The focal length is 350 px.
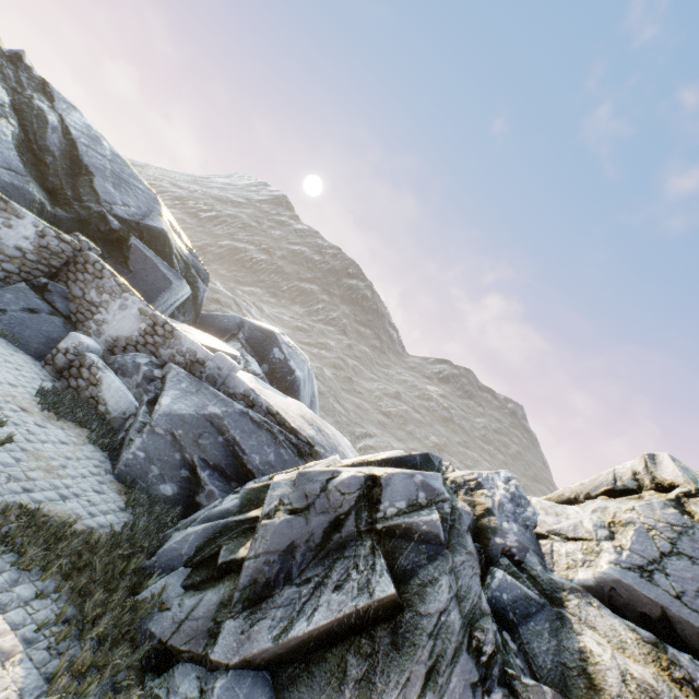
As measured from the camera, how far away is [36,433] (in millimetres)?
6910

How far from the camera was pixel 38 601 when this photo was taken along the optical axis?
4.24 meters

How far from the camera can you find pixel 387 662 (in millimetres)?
4035

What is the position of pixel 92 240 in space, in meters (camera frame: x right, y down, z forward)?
(-9.78, -4.13, 13.29)

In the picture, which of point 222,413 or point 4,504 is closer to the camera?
point 4,504

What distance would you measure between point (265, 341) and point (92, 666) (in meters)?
16.9

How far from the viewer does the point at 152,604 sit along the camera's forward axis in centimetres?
498

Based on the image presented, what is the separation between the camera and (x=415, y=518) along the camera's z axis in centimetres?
531

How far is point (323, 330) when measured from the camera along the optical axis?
77938 mm

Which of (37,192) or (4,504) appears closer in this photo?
(4,504)

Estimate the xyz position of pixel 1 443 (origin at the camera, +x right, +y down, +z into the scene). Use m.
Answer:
(-5.90, 1.60, 5.93)

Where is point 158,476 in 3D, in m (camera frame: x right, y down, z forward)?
(-4.23, 2.82, 7.75)

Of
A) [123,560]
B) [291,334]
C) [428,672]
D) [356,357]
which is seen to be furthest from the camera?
[356,357]

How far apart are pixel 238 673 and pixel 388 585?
2.01 m

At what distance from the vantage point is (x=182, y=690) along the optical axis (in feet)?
13.2

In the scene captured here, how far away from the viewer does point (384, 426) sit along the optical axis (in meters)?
52.5

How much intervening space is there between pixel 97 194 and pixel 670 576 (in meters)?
18.8

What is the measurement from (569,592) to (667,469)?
118 inches

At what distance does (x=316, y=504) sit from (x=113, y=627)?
295 centimetres

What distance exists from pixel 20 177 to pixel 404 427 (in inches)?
2082

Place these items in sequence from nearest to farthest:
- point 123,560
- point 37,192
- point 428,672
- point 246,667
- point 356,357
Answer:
point 428,672, point 246,667, point 123,560, point 37,192, point 356,357

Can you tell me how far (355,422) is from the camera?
44656 millimetres

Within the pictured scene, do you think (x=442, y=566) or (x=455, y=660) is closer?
(x=455, y=660)
